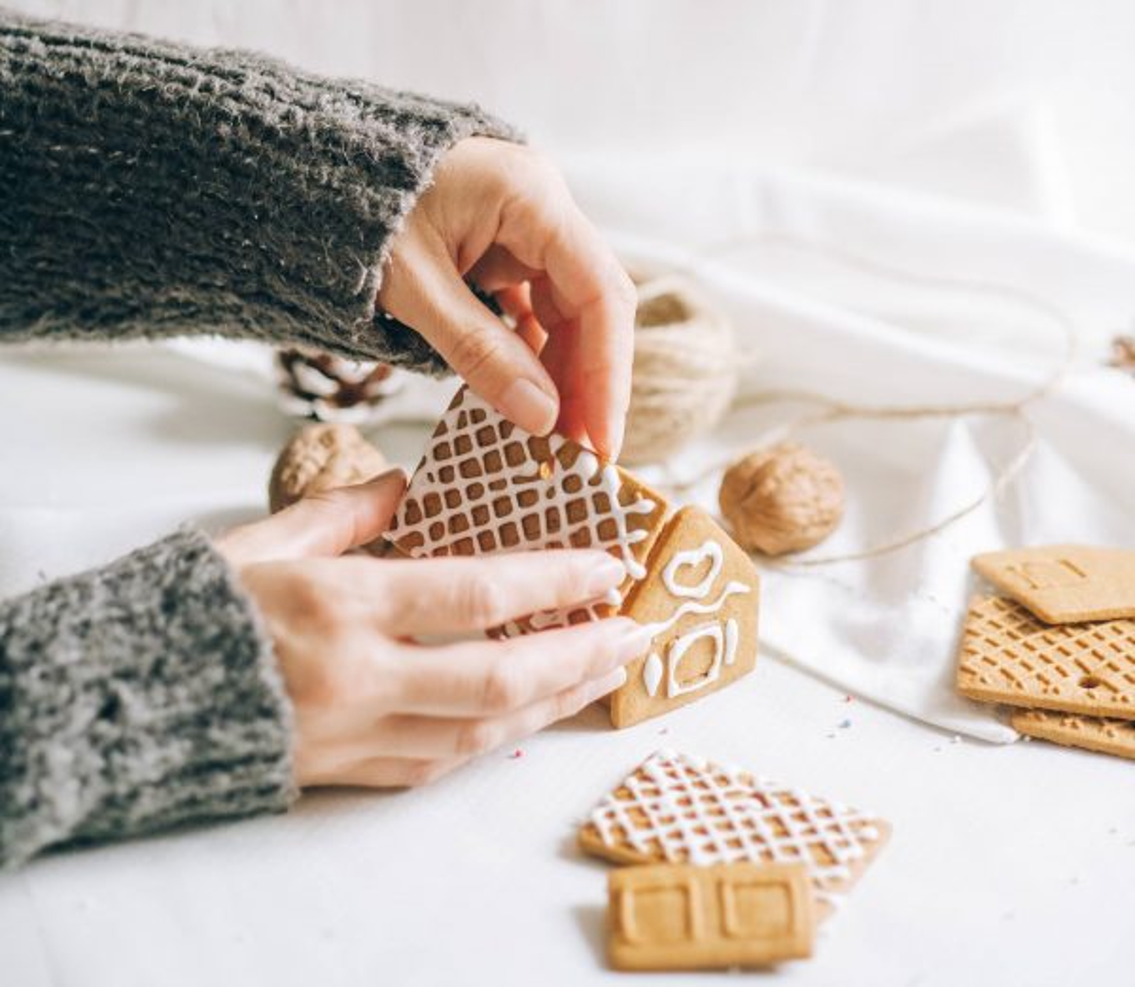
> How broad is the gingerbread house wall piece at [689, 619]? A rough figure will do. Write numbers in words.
four centimetres
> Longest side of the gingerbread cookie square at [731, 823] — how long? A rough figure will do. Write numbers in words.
seven centimetres
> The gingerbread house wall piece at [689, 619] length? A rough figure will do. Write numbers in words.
five centimetres
